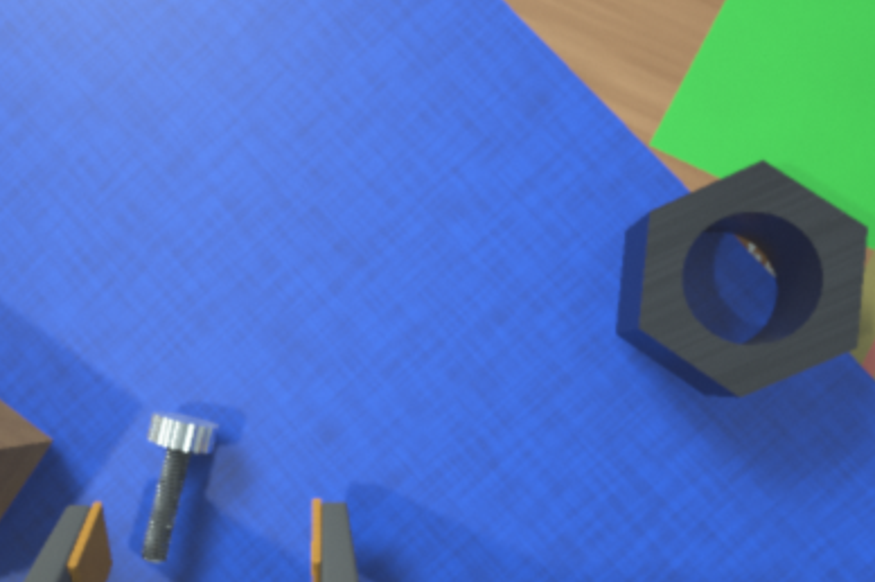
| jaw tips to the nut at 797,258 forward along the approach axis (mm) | 10 |
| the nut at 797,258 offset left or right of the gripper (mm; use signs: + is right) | +116 |
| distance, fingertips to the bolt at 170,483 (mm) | 14 |
